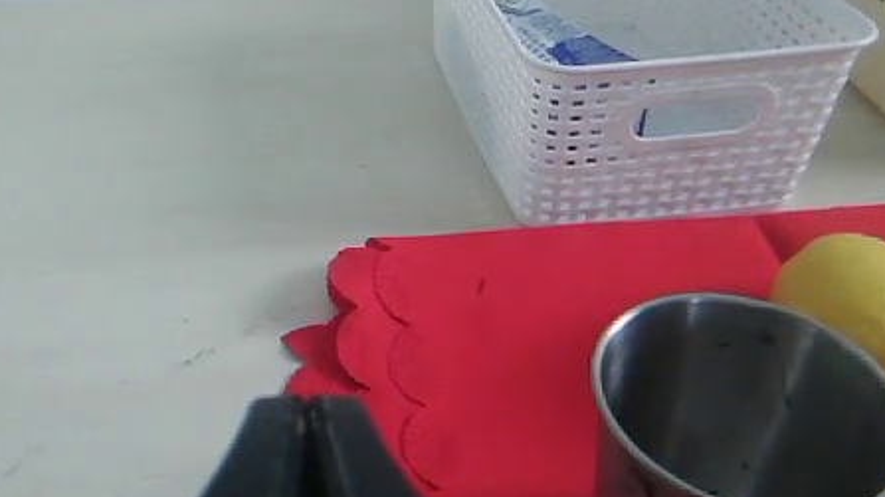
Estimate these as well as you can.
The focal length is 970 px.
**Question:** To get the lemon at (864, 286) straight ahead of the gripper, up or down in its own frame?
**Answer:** Down.

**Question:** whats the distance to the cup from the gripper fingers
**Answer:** 8.6 inches.

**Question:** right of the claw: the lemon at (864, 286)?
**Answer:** Yes

